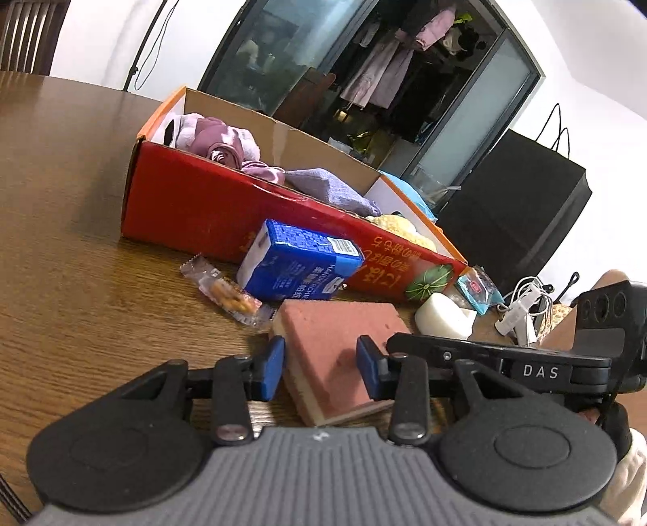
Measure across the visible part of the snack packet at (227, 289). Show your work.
True span ≈ 1.7 cm
Endpoints: (217, 304), (234, 281)
Span in the image = √((234 − 217)² + (304 − 281)²) = 29 px
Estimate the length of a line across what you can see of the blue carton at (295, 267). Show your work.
True span ≈ 7.0 cm
Endpoints: (246, 254), (343, 280)
Span in the image = √((343 − 246)² + (280 − 254)²) = 100 px
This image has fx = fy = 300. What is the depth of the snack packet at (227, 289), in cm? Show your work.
Depth = focal length × true span ÷ span in the image = 300 × 1.7 ÷ 29 = 17.6 cm
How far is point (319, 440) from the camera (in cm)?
5.8
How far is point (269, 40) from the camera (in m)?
1.415
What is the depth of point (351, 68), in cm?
265.8
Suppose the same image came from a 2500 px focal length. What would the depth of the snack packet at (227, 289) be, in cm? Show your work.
Depth = focal length × true span ÷ span in the image = 2500 × 1.7 ÷ 29 = 146.6 cm
